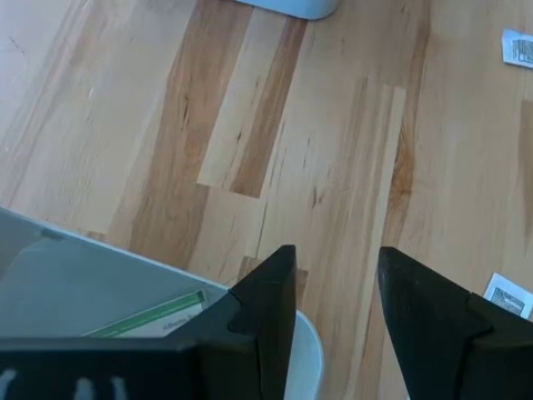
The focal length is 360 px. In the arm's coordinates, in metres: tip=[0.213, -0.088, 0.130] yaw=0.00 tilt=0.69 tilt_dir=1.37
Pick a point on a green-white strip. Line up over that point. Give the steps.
Green-white strip: pixel (151, 317)
Spot straight below the gripper: (295, 298)
Offset right in the image ≈ -0.088 m
Offset up in the image ≈ -0.012 m
Image right, in the arm's axes = (cos(yaw), sin(yaw)) = (cos(0.00), sin(0.00)) = (1.000, 0.000)
Image up, in the arm's axes = (-sin(yaw), cos(yaw)) = (0.000, 1.000)
Move = offset right · image right + offset up · image up = -0.088 · (1.000, 0.000) + (-0.012) · (0.000, 1.000) = (-0.088, -0.012) m
Target = tip + move = (0.213, -0.088) + (-0.088, -0.012) = (0.125, -0.100) m
Length of the move = √((-0.088)² + (-0.012)²) = 0.089 m
Lined up already (within 0.02 m)? 0.089 ≥ 0.02, so no
